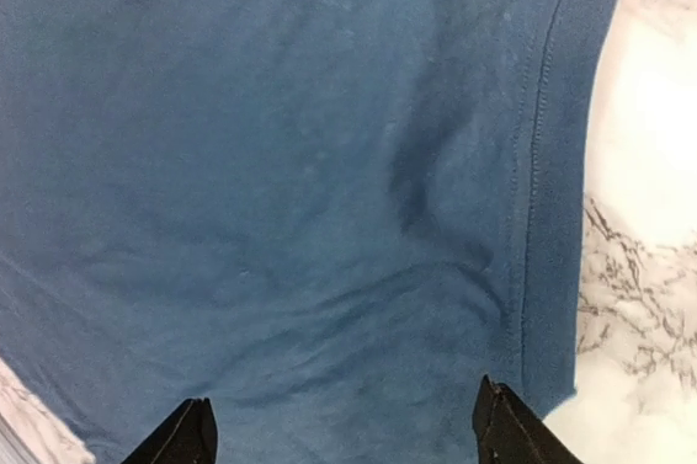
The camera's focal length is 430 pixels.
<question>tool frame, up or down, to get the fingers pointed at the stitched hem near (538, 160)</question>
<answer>It's up in the gripper's frame.</answer>
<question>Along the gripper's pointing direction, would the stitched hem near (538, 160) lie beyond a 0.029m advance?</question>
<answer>yep</answer>
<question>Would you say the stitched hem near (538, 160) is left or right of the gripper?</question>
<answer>Right, as far as I can tell.</answer>
